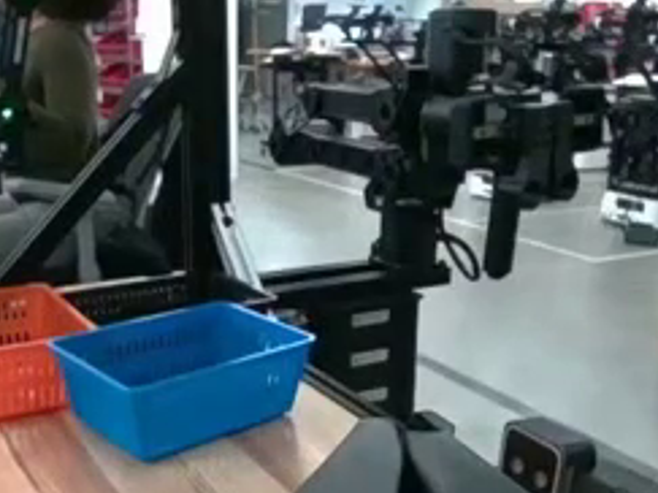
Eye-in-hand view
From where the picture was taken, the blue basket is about 57 cm away.
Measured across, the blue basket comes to 16 cm.
